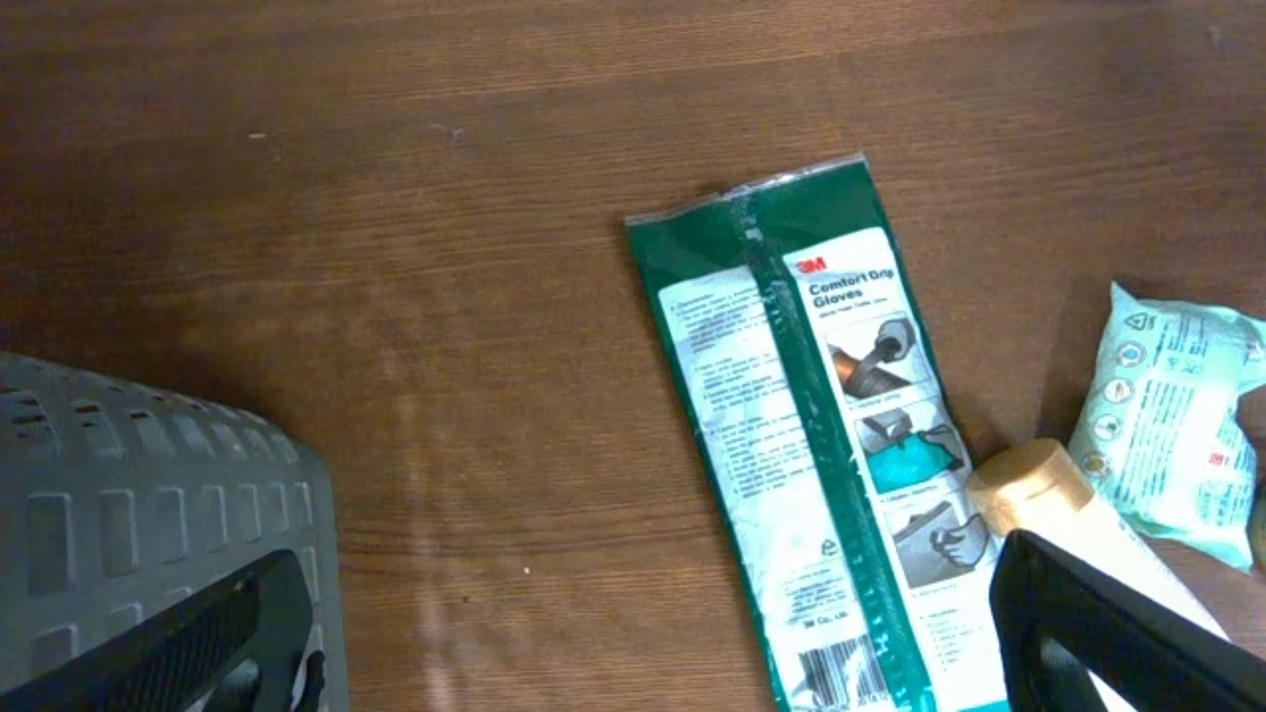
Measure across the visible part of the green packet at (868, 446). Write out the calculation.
Actual size ≈ 12.5 cm
Edges: (718, 494), (950, 421)
Size in pixels = √((950 − 718)² + (494 − 421)²) = 243 px
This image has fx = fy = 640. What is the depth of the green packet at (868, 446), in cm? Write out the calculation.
Depth = focal length × actual size ÷ size in pixels = 640 × 12.5 ÷ 243 = 32.9 cm
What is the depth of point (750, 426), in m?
0.33
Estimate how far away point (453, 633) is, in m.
0.34
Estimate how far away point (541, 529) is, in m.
0.35
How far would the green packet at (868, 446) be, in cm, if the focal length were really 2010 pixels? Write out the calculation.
Depth = focal length × actual size ÷ size in pixels = 2010 × 12.5 ÷ 243 = 103.4 cm
